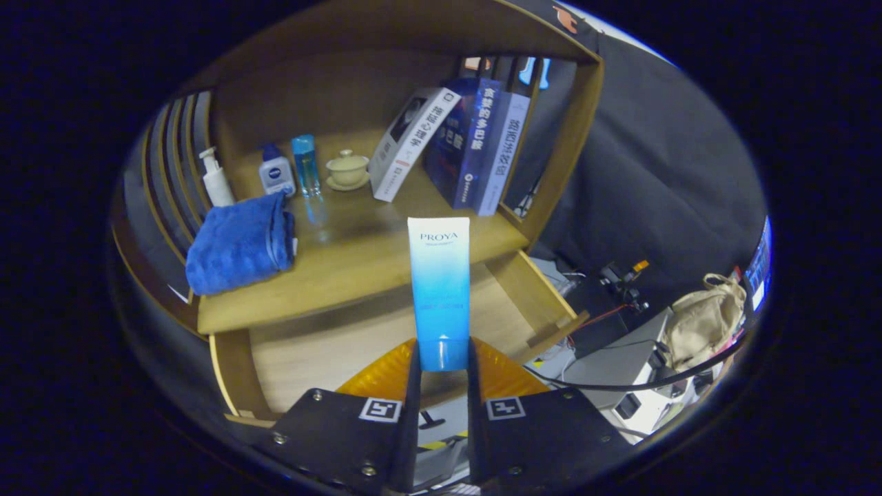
Q: If the white-to-blue cosmetic tube were pushed toward the left edge of the photo, would it get horizontally farther from the small blue-capped bottle seen at (277, 173)?
A: no
Q: Which direction word would mislead someone about where the white-to-blue cosmetic tube is relative to the small blue-capped bottle seen at (277, 173), left or right?
A: left
Q: Using a camera frame where z increases straight out from the lens, is the z value of the white-to-blue cosmetic tube smaller than that of the small blue-capped bottle seen at (277, 173)?
A: yes
